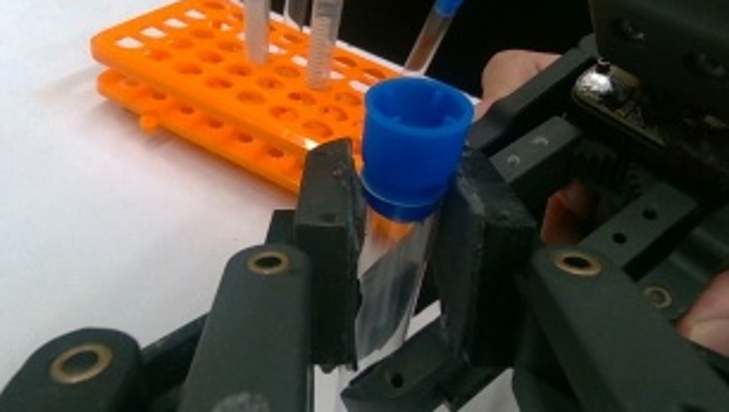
Does the camera see point <256, 108> at a greater distance than the blue-capped tube near <415, 146>? -> Yep.
Give the depth of point <268, 96> relative to the camera. I need it in mm. -> 303
Of point <120, 1> and point <608, 277>, which sits deeper in the scene? -> point <120, 1>
Find the distance between point <120, 1> and the blue-capped tube near <415, 146>. I need it in mm. -> 462
What's the distance to point <260, 91> from the camera position in mm? -> 304
What's the distance from my viewpoint to point <244, 317> in mm? -> 62
Let me know the depth of point <75, 248>. I need it in mm. -> 250
